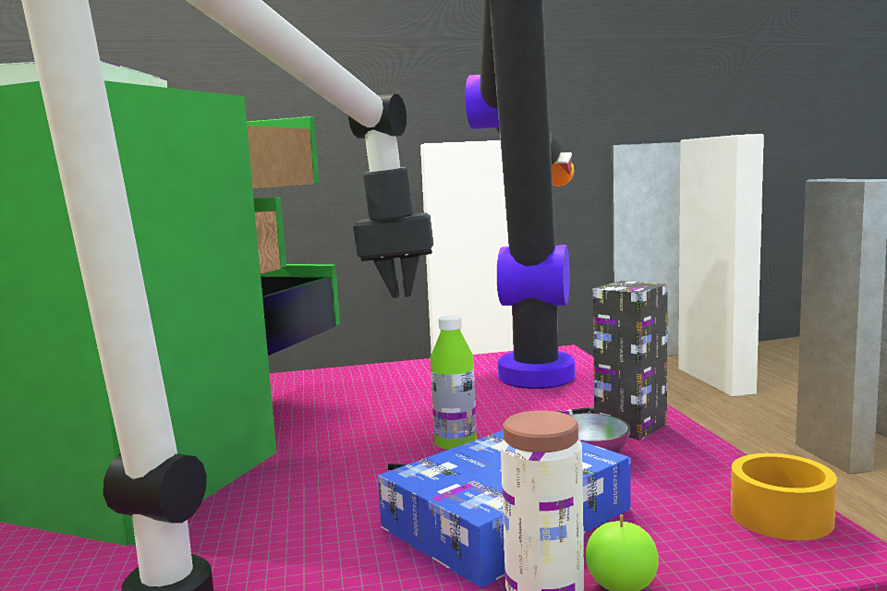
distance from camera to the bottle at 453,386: 0.937 m
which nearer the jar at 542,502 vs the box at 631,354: the jar
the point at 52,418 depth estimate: 0.748 m
